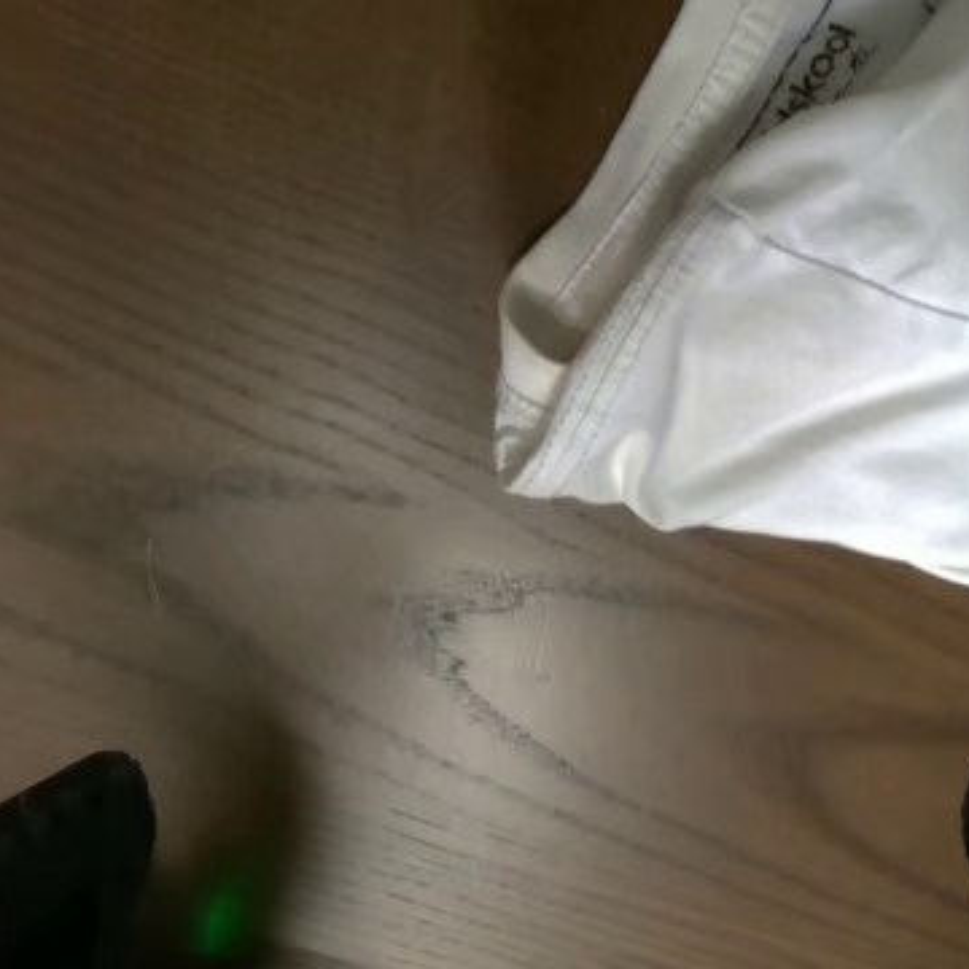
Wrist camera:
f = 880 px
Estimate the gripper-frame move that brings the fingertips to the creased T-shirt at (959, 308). Using the gripper's own axes, the move from the fingertips to the creased T-shirt at (959, 308) is 8.8 cm right, 2.3 cm up and 11.8 cm forward.
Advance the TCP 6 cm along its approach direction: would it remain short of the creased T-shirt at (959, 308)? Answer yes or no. Yes.
